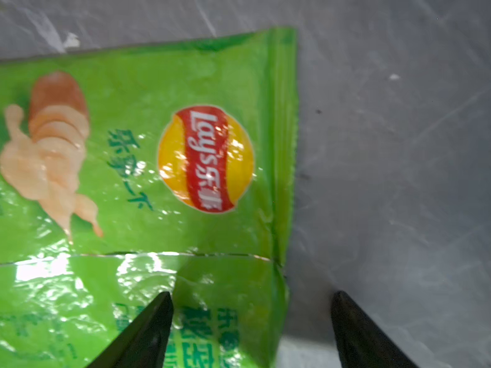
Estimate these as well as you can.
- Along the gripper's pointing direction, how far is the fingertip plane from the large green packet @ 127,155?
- About 2.2 centimetres.
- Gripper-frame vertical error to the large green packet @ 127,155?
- Up: 5.7 centimetres.
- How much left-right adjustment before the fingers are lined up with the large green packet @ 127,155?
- Left: 5.0 centimetres.
